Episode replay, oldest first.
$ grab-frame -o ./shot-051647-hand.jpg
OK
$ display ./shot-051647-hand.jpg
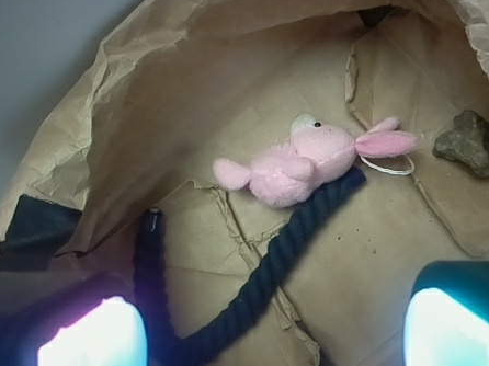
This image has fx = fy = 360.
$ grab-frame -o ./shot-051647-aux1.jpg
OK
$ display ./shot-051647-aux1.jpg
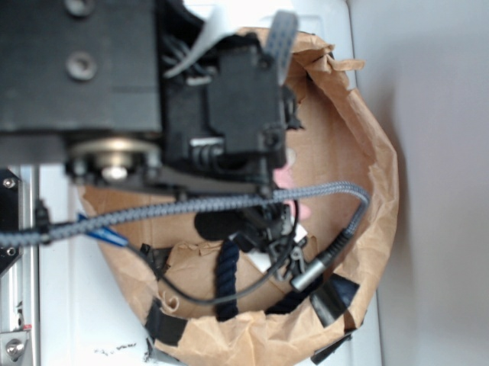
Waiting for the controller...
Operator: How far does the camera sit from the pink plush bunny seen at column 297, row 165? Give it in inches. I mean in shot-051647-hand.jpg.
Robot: 7 inches.
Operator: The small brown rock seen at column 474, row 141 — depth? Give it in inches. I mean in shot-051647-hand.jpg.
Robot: 7 inches.
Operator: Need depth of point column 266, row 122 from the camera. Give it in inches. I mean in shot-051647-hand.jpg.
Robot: 9 inches.
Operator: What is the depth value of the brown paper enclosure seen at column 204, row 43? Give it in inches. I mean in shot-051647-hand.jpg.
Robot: 8 inches.
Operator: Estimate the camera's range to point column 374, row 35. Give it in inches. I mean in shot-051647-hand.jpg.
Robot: 8 inches.
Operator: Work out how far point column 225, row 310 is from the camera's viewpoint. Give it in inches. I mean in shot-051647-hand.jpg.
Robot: 8 inches.
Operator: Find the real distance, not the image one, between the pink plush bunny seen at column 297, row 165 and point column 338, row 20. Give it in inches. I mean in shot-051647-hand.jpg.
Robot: 4 inches.
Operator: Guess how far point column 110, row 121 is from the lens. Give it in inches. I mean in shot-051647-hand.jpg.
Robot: 6 inches.
